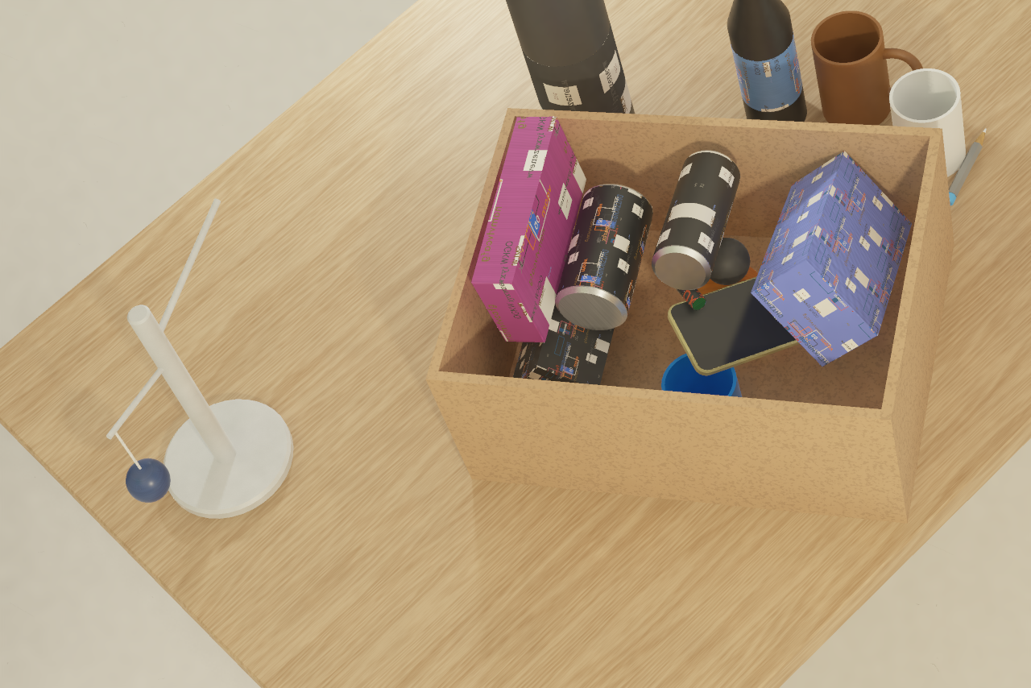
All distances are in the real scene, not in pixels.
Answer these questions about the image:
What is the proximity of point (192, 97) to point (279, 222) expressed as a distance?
51.93 inches

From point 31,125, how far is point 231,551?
169.3 cm

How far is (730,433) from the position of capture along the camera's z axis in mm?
1888

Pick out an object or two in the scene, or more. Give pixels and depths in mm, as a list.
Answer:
- can (604, 257): 1995 mm
- ball (730, 263): 2003 mm

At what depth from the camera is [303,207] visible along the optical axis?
90.51 inches

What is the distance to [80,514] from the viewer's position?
10.346 feet

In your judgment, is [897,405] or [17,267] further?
[17,267]

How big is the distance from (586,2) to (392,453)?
0.455 meters

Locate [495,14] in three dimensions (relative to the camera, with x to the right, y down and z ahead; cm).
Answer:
(-2.1, -35.0, 239.1)

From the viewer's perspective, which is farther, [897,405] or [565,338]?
[565,338]

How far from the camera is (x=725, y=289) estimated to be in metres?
1.988

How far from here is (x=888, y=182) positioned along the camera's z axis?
2.029 m

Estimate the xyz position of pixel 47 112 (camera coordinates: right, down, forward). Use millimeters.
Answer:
(-752, -372, 3612)

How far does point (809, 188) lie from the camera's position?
1.997 meters

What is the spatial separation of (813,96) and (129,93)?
64.82 inches

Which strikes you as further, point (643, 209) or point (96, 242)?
point (96, 242)

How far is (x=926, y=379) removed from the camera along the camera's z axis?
1991 mm

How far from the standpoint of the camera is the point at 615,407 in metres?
1.896
